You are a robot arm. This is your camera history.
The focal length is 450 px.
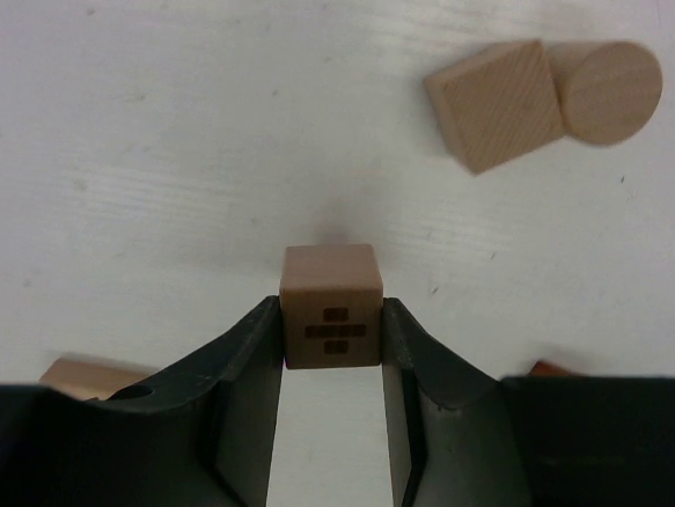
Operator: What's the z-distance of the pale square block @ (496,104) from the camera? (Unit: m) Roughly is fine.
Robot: ~0.13 m.
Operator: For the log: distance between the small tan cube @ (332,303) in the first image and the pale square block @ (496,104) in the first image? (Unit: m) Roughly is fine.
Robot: ~0.07 m.
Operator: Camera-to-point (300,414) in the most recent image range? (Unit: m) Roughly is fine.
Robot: ~0.21 m.
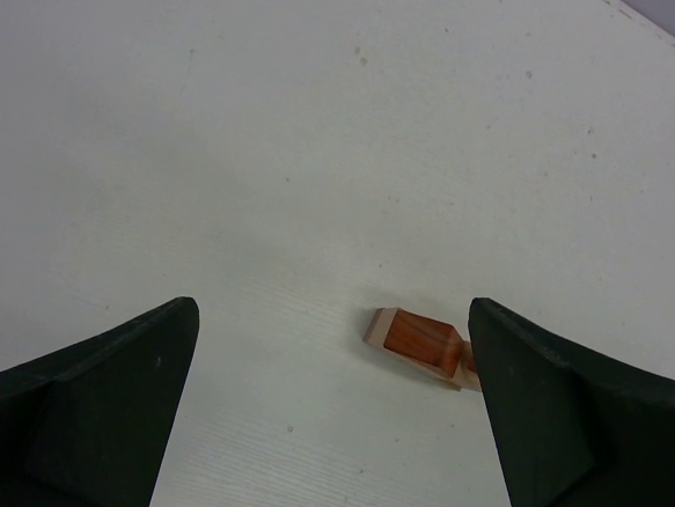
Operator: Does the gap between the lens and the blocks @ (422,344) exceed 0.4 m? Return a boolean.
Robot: False
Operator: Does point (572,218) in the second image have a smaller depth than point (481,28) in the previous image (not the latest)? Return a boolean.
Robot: False
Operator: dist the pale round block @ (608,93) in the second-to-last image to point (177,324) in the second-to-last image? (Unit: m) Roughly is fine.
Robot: ~0.18 m.
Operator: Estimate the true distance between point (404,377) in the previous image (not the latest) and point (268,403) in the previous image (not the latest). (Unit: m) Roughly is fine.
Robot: ~0.05 m.
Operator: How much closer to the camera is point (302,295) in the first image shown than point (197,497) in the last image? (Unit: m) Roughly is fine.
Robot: 0.18 m.
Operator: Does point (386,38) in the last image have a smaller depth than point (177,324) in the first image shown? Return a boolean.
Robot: False
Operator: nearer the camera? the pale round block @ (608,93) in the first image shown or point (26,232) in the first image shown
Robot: The pale round block @ (608,93) in the first image shown.
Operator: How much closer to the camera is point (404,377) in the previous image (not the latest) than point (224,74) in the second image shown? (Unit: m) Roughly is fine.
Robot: 0.28 m.
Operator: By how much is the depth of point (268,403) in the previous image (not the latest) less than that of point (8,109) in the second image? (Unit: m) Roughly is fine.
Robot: 0.20 m.
